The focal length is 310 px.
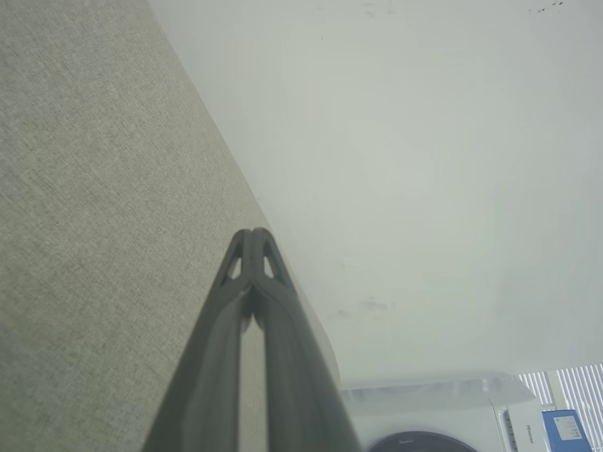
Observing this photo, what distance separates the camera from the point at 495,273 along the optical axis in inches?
33.77

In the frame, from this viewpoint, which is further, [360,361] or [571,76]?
[360,361]

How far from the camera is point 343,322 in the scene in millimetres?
979

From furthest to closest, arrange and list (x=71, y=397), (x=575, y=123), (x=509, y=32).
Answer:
(x=575, y=123)
(x=509, y=32)
(x=71, y=397)

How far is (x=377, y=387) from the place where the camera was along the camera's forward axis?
1.212 m

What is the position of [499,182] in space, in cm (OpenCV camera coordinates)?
(41.7, -9.3, 69.6)

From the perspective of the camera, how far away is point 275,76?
538 mm

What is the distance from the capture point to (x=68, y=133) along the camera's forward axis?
166 mm

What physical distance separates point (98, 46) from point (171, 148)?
0.309ft

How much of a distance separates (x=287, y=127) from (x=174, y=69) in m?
0.297

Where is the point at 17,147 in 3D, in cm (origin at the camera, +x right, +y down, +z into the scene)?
(-14.3, -4.0, 13.5)

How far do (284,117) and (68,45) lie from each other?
0.428 meters

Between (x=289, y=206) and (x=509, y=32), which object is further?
(x=289, y=206)

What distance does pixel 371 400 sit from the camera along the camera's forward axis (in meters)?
1.170

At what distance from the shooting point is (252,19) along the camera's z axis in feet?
1.579

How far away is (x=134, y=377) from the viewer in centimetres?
17.6

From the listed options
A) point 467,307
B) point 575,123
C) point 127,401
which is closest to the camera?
point 127,401

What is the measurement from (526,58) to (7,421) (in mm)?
760

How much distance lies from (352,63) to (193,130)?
343 mm

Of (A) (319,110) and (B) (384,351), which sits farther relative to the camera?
(B) (384,351)

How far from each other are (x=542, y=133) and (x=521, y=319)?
1.821 ft

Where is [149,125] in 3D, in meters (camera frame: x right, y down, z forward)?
(-0.129, -0.085, 0.245)

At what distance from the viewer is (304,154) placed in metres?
0.633
